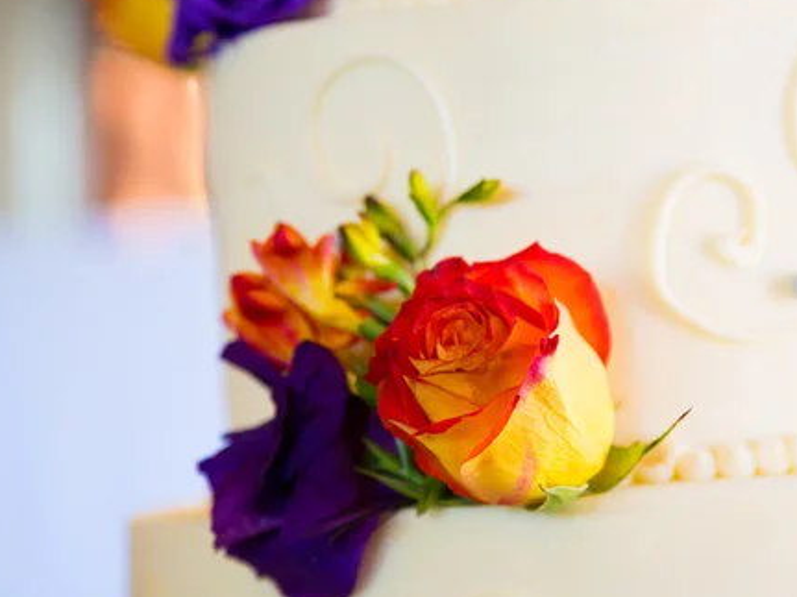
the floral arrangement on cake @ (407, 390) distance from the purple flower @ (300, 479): 4.4 cm
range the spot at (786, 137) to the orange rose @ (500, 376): 10.7 cm
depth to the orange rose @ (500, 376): 39.0 cm
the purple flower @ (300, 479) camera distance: 42.6 cm
